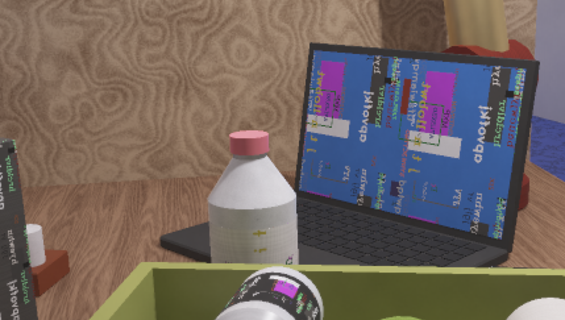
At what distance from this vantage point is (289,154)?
119.9cm

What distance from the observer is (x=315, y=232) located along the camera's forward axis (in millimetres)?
893

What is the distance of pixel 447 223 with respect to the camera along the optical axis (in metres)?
0.871

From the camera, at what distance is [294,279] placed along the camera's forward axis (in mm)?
544

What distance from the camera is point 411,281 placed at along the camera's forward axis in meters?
0.602

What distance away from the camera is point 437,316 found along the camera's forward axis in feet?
1.985

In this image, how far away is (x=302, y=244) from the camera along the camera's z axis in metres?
0.861

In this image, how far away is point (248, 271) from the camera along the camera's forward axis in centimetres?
62.0

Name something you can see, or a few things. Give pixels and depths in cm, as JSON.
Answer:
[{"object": "laptop", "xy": [404, 160], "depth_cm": 91.2}]
